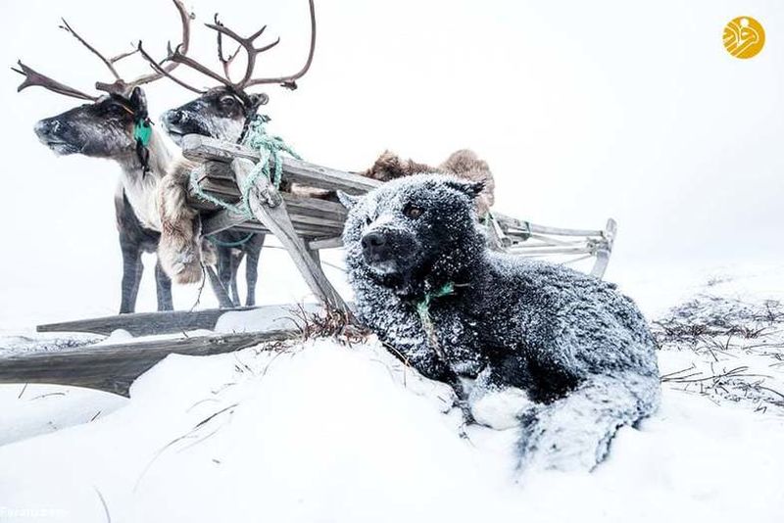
So how far away from us is the snow-covered dog near (499, 321) in this picture (mm)? Just the number. -> 981
